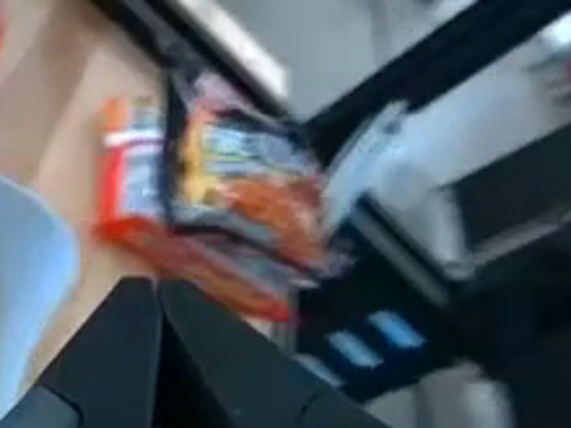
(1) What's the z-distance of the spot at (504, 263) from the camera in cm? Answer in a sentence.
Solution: From the viewpoint of this photo, the spot at (504, 263) is 80.5 cm away.
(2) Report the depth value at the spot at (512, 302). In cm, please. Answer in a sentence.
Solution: In this image, the depth of the spot at (512, 302) is roughly 77.4 cm.
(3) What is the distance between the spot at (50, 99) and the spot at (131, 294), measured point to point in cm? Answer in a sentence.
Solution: The vector from the spot at (50, 99) to the spot at (131, 294) has a length of 42.3 cm.
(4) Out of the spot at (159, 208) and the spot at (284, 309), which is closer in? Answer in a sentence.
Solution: Of the two, the spot at (159, 208) and the spot at (284, 309), the one nearest the camera is the spot at (159, 208).
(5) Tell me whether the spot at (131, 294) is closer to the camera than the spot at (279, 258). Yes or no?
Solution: Yes
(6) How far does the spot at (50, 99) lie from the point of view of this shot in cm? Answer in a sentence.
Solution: As far as I can tell, the spot at (50, 99) is 49.6 cm from the camera.
